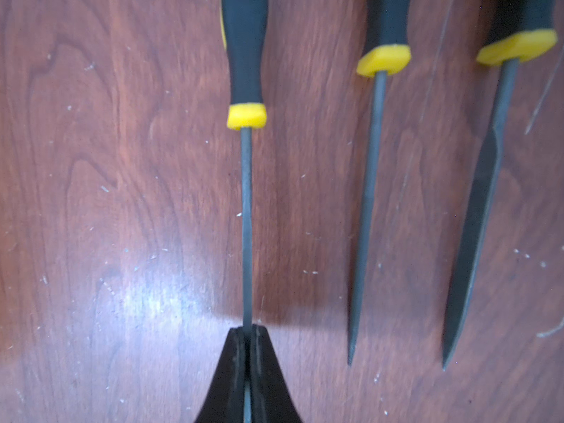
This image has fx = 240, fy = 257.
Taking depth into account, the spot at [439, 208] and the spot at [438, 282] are 0.030 m apart.
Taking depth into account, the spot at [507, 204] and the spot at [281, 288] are 0.094 m apart.
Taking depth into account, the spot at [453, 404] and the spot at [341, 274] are 0.080 m apart.
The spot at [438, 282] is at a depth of 0.110 m.
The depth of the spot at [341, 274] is 0.107 m.
